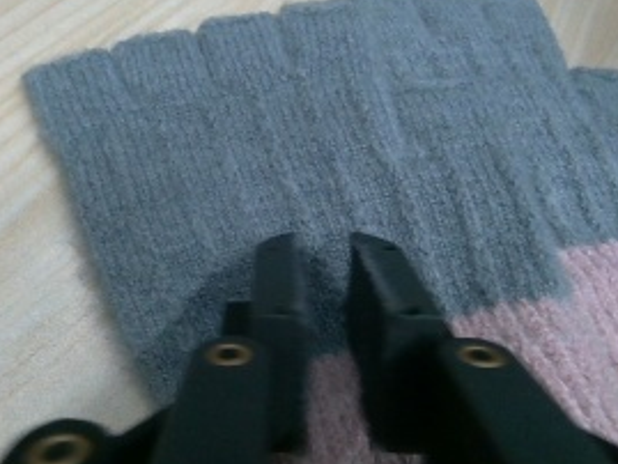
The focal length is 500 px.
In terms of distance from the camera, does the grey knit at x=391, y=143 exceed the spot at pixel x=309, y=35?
No

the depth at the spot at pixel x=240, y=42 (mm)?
Roughly 151 millimetres from the viewpoint.

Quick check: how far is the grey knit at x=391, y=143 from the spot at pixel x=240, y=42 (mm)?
Best guess: 58 millimetres.

